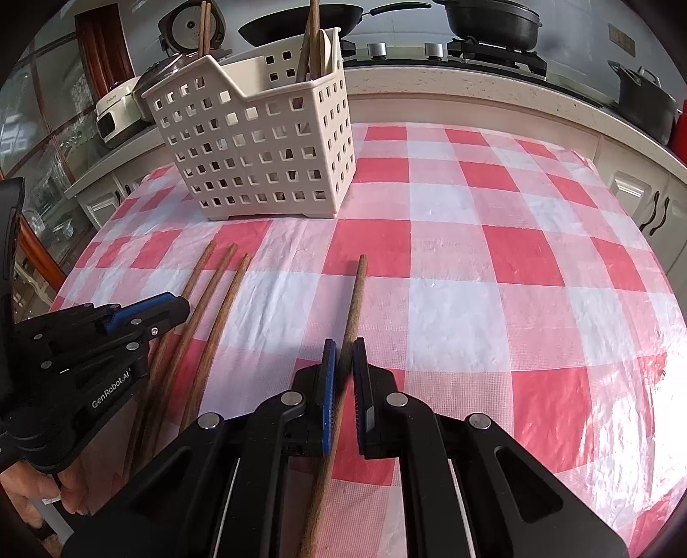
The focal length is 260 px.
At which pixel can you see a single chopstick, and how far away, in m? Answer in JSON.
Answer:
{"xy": [356, 295], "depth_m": 0.152}

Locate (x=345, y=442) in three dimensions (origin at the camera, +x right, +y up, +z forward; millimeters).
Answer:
(0, -72, 105)

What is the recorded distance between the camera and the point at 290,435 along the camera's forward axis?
0.222ft

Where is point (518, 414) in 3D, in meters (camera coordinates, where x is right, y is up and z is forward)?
(0.083, -0.063, 0.096)

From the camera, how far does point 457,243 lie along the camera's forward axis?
0.563ft

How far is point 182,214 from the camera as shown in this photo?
0.262 m

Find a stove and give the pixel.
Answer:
[501, 54]

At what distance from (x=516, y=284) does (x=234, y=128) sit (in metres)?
0.216

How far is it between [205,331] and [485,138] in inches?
15.60

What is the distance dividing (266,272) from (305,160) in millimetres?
82

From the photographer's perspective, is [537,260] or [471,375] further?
[537,260]

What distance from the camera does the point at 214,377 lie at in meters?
0.132

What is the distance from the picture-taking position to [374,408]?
0.078 m

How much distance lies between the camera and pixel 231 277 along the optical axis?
7.12 inches

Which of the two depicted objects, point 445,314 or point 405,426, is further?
point 445,314

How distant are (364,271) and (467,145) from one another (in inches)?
9.80

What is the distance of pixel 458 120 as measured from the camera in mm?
318

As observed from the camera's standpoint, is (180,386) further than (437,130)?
No

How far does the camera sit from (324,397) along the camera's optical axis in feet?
0.268
